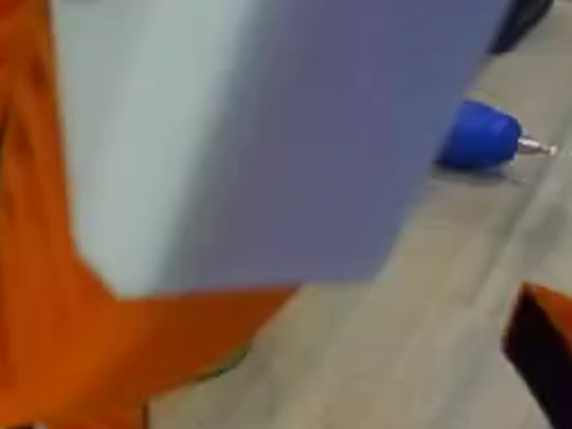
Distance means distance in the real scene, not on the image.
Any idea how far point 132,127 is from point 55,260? distance from point 132,127 to point 55,260 is roughly 3.4 cm
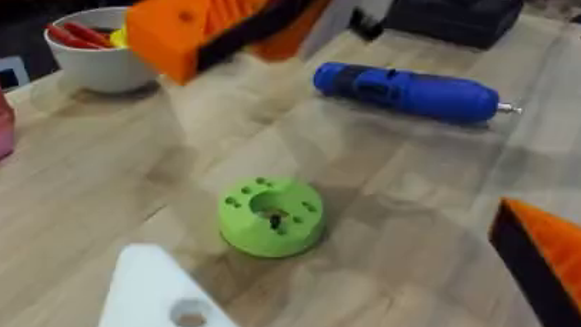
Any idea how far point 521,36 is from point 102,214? distance from point 521,36 to point 102,214 is roughly 68.2 cm
